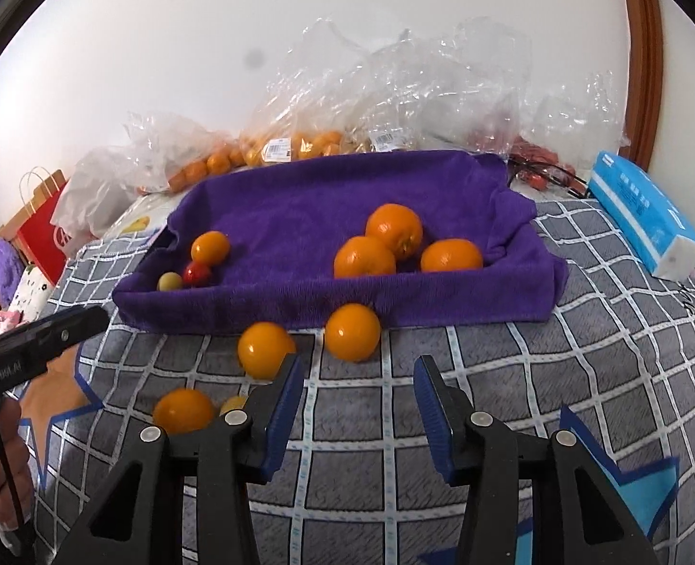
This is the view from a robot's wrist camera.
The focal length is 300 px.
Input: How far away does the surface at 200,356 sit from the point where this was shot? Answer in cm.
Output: 18.4 centimeters
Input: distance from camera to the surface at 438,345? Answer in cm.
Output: 17.1 centimeters
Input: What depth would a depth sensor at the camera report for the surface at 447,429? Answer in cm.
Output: 7.1 centimeters
